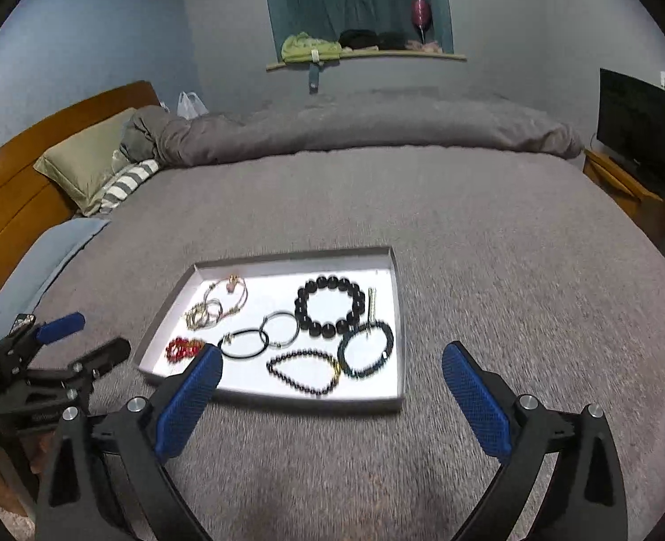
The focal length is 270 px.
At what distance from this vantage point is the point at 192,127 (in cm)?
89.3

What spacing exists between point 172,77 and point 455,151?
210.3 centimetres

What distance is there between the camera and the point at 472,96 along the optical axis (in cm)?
91.9

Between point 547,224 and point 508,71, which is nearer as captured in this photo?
point 547,224

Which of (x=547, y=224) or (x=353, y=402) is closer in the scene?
(x=353, y=402)

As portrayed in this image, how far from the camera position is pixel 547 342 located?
215mm

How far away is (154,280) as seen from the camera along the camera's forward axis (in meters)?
0.41

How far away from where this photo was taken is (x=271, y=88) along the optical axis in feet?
6.16

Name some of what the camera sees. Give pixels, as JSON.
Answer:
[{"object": "wooden headboard", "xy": [17, 188]}, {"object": "big black bead bracelet", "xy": [330, 306]}, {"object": "black hair tie", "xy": [244, 344]}, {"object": "dark bead strand", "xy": [304, 373]}, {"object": "teal bead bracelet", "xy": [366, 350]}]

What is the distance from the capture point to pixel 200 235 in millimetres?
496

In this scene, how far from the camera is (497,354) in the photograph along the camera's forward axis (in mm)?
223

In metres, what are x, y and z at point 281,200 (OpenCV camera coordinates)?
(-0.105, -0.146, 0.552)

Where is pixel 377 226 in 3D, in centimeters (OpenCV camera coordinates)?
(7.1, -6.9, 42.6)

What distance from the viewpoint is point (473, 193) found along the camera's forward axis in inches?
18.50

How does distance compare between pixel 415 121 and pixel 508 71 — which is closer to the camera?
pixel 415 121

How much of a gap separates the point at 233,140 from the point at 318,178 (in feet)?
1.35

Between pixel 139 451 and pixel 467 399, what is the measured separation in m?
0.11

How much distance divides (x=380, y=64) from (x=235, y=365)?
2.26 meters
